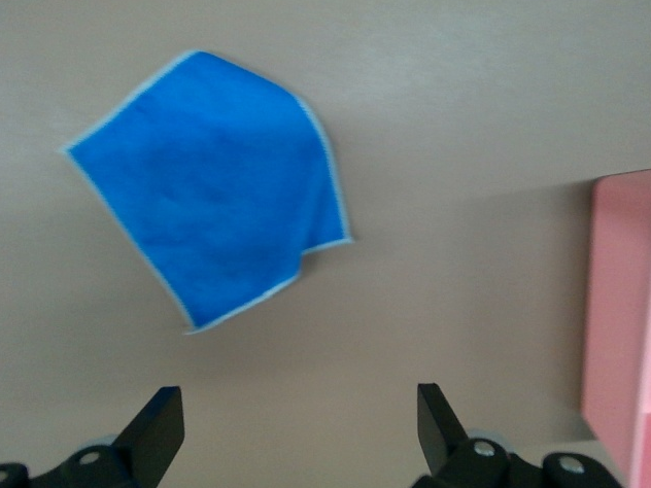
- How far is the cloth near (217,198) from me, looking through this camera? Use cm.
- Approximately 41.1 cm
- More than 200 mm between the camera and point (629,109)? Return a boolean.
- True
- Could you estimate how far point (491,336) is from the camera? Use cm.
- Approximately 45.3 cm
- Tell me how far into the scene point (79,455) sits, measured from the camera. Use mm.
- Approximately 103 mm
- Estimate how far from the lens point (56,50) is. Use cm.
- Approximately 37.1 cm
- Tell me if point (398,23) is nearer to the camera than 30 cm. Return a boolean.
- False
